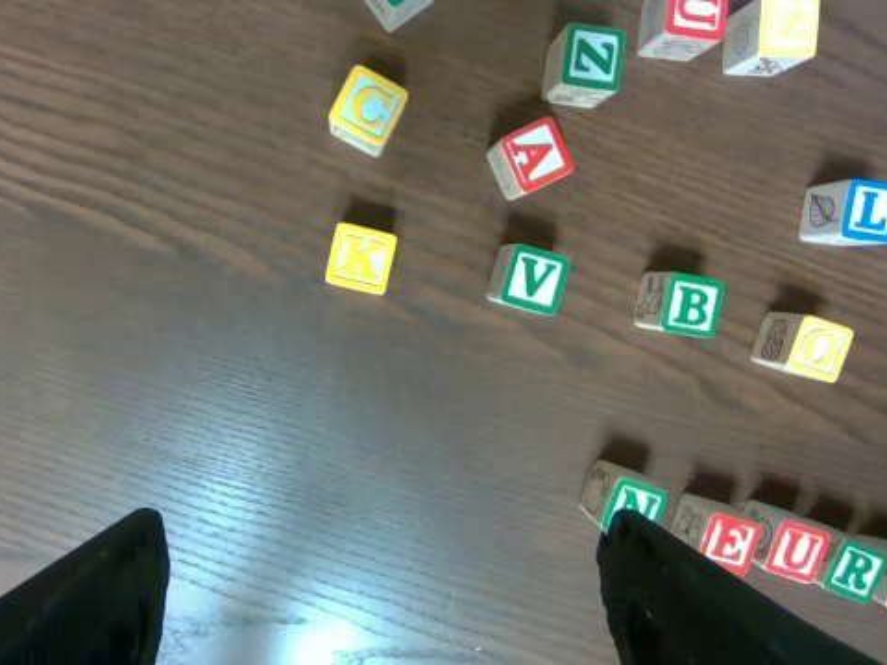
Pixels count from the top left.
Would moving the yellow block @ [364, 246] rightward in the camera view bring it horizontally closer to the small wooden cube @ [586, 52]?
Yes.
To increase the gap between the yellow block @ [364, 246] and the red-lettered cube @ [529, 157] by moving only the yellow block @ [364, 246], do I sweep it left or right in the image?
Left.
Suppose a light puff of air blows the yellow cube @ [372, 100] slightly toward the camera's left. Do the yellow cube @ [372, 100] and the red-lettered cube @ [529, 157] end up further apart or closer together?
Further apart.
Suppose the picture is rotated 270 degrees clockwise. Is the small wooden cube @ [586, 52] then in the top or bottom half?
Top.
